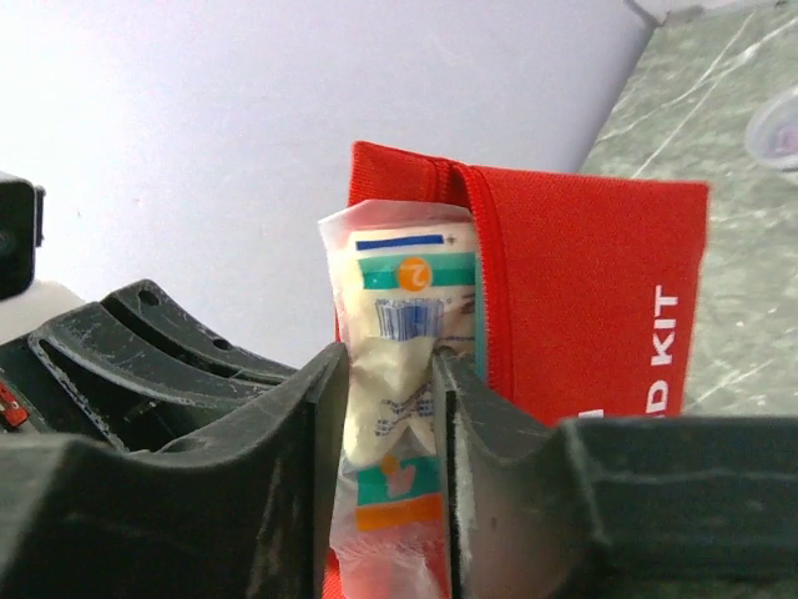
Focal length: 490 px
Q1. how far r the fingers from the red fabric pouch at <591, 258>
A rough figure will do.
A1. About 0.06 m from the red fabric pouch at <591, 258>.

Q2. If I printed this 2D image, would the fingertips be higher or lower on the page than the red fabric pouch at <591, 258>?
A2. In the 2D image, the fingertips appear lower than the red fabric pouch at <591, 258>.

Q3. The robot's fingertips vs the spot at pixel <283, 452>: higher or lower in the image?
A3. The robot's fingertips are higher in the image.

